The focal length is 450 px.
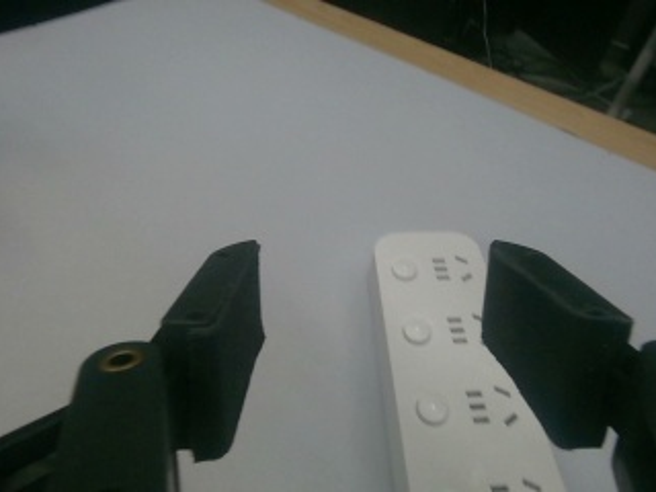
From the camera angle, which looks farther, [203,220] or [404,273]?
[203,220]

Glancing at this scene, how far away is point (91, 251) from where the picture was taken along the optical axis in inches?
11.94

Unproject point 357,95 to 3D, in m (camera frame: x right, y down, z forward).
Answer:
(0.030, -0.154, 0.455)

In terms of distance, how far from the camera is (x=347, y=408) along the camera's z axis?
238mm

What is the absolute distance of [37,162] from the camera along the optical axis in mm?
363

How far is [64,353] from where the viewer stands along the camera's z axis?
0.252 meters

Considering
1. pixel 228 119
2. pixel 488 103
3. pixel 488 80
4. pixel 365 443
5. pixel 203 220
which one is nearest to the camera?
pixel 365 443

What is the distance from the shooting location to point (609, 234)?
0.336 metres

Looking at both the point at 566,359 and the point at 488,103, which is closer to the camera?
the point at 566,359

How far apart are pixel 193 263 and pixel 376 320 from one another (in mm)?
129

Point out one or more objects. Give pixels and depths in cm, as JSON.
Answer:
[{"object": "strip", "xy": [449, 359], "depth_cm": 22.3}]

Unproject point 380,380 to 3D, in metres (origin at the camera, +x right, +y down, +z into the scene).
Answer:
(0.029, 0.075, 0.249)

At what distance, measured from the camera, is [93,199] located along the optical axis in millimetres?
337

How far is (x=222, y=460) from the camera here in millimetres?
218

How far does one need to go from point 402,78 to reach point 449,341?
342mm

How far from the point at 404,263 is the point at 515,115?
0.265 meters

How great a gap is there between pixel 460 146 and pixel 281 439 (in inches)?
11.59

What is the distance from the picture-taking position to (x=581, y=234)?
0.335m
